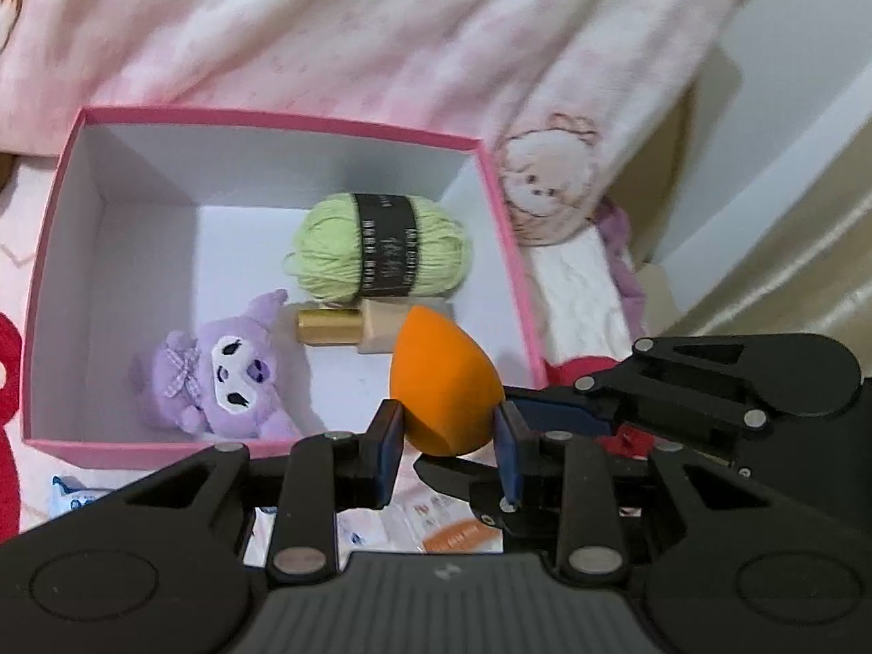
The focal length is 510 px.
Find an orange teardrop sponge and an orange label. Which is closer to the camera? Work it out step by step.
Orange teardrop sponge: pixel (448, 387), depth: about 15.9 cm
Orange label: pixel (459, 536), depth: about 30.0 cm
Compare the depths: 15.9 < 30.0
Closer to the camera: orange teardrop sponge
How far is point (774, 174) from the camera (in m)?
0.753
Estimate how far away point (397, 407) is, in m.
0.149
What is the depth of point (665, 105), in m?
0.391
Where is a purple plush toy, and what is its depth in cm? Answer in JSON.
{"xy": [212, 381], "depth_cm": 28.2}
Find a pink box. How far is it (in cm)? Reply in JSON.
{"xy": [175, 214], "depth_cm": 34.8}
